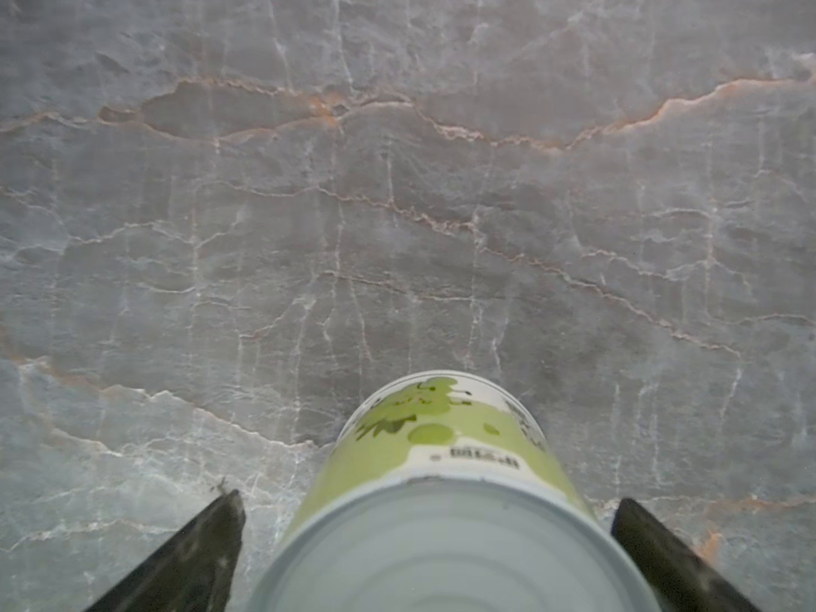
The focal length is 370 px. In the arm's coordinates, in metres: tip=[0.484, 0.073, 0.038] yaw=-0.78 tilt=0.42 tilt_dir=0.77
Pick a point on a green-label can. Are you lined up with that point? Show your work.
Green-label can: pixel (444, 537)
Going straight down, the gripper lands at: (421, 460)
Offset right in the picture: about 0.003 m
Offset up in the picture: about 0.016 m, ignoring height (the point only appears below the landing spot because of the viewpoint)
Picture right, in the arm's axes = (cos(yaw), sin(yaw)) = (cos(-0.78), sin(-0.78)) = (0.711, -0.703)
Picture up, in the arm's axes = (-sin(yaw), cos(yaw)) = (0.703, 0.711)
Move = offset right * picture right + offset up * picture up = 0.003 * (0.711, -0.703) + 0.016 * (0.703, 0.711) = (0.013, 0.009) m
Target = tip + move = (0.484, 0.073) + (0.013, 0.009) = (0.497, 0.082) m
Distance to move = sqrt(0.013^2 + 0.009^2) = 0.016 m
Lined up (within 0.02 m)? 0.016 < 0.02, so yes
